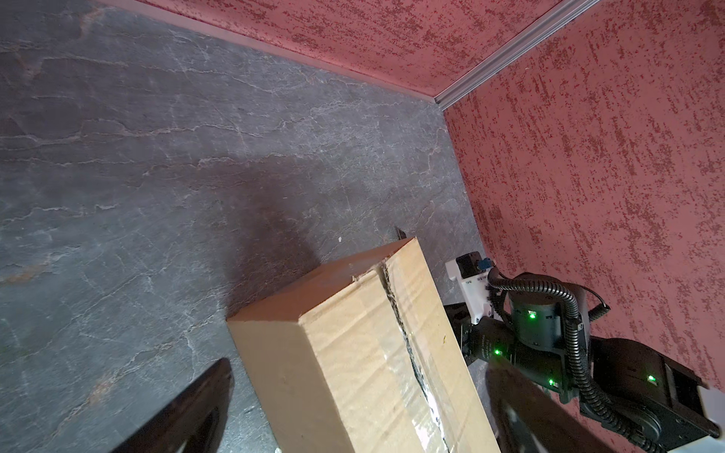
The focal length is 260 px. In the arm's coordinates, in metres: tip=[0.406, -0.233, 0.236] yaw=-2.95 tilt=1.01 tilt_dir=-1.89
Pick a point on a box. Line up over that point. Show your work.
Box: at (348, 348)
Going straight down, the gripper lands at: (221, 346)
Gap right in the image: about 0.038 m
Gap up in the image: about 0.004 m
Image right, in the arm's axes = (cos(yaw), sin(yaw)) = (cos(-2.95), sin(-2.95)) = (-0.982, -0.190)
Image up, in the arm's axes = (-sin(yaw), cos(yaw)) = (0.190, -0.982)
Move = gap right * image right + gap up * image up = 0.038 * (-0.982, -0.190) + 0.004 * (0.190, -0.982) = (-0.037, -0.011) m
Target = tip + move = (0.406, -0.233) + (-0.037, -0.011) = (0.369, -0.244) m
Distance to move = sqrt((-0.037)^2 + (-0.011)^2) = 0.039 m
Lined up to begin with (within 0.02 m)? 0.039 >= 0.02, so no
